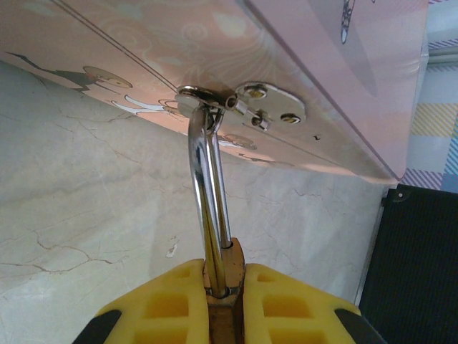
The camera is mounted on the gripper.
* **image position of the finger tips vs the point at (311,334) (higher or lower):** higher
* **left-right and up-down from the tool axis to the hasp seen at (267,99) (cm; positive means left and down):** [-1.0, -5.8]
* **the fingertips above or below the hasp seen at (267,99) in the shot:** below
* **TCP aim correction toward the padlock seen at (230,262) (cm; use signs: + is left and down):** [-0.1, -1.6]
